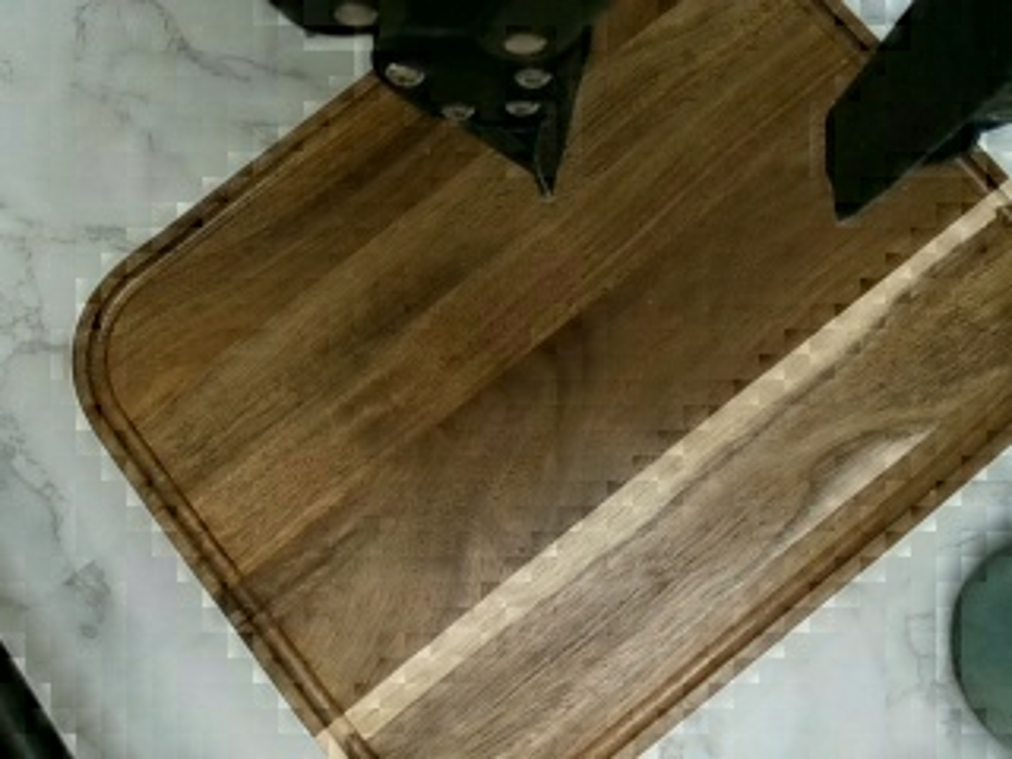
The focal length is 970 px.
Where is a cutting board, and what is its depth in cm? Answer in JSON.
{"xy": [523, 434], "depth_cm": 43.1}
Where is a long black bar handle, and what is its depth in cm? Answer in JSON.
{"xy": [7, 713], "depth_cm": 35.4}
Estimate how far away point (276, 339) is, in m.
0.442
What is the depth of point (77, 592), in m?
0.440
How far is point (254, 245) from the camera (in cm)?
45.0
